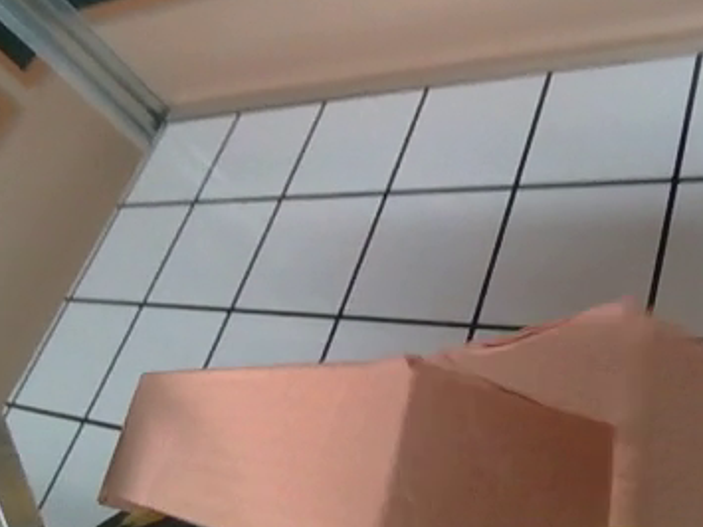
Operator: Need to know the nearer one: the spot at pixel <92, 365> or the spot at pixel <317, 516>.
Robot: the spot at pixel <317, 516>
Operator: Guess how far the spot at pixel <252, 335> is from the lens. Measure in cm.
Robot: 55 cm
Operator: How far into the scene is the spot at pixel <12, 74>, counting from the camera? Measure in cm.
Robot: 74 cm
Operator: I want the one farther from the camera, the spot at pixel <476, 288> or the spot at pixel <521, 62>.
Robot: the spot at pixel <521, 62>
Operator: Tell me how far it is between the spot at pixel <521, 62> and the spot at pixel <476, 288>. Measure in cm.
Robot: 19 cm
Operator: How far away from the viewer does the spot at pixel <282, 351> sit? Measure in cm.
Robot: 52 cm
